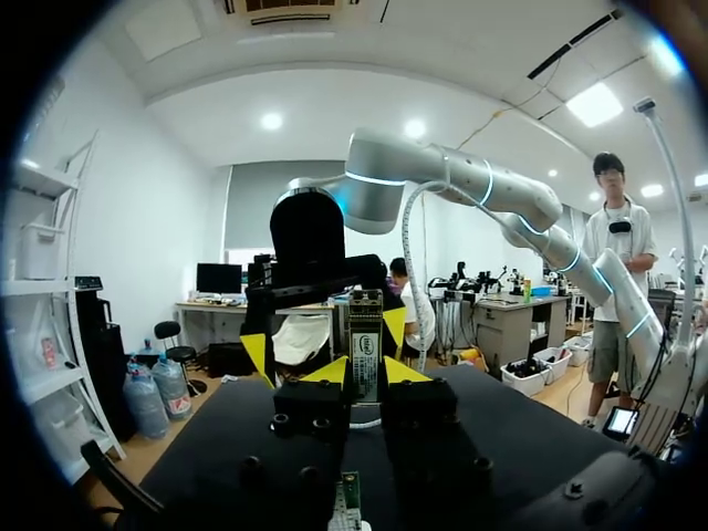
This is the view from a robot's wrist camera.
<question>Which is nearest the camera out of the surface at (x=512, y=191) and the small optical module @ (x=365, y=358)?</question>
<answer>The small optical module @ (x=365, y=358) is the nearer one.</answer>
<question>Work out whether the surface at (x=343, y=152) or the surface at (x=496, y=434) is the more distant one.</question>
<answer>The surface at (x=343, y=152), it's more distant.</answer>
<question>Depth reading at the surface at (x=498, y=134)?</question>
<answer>Its depth is about 1.90 m.</answer>
